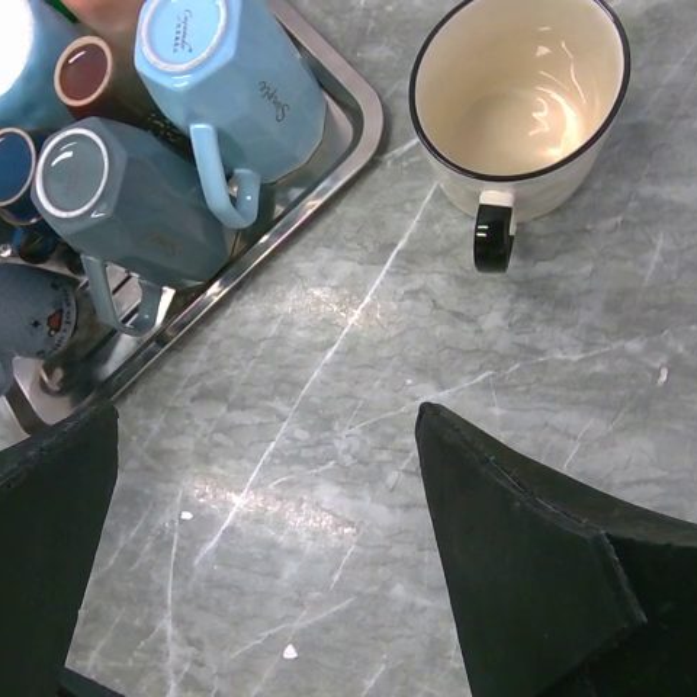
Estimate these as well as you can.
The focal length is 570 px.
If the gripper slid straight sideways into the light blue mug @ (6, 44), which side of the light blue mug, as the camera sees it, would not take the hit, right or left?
Left.
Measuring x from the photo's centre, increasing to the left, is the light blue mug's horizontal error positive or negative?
Positive.
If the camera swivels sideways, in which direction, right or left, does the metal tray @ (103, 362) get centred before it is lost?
Left.
